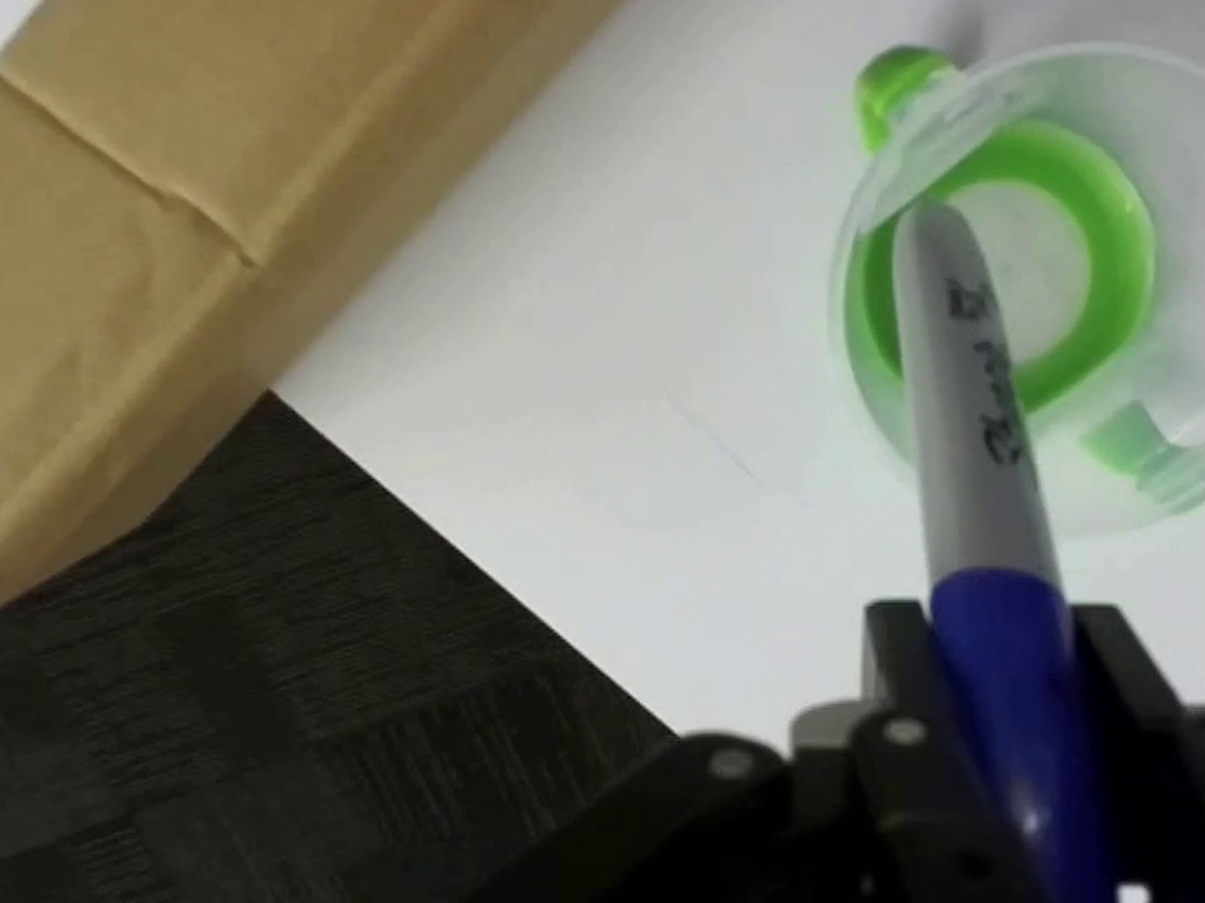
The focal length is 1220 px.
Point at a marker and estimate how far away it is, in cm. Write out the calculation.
Location: (996, 603)
Opposite edges: (931, 592), (1057, 563)
Apparent size = √((1057 − 931)² + (592 − 563)²) = 129 px
Actual size ≈ 1.8 cm
Distance = focal length × actual size ÷ apparent size = 1220 × 1.8 ÷ 129 = 17.0 cm
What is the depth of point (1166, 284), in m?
0.29
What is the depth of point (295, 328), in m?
0.25
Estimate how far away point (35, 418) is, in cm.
20.3
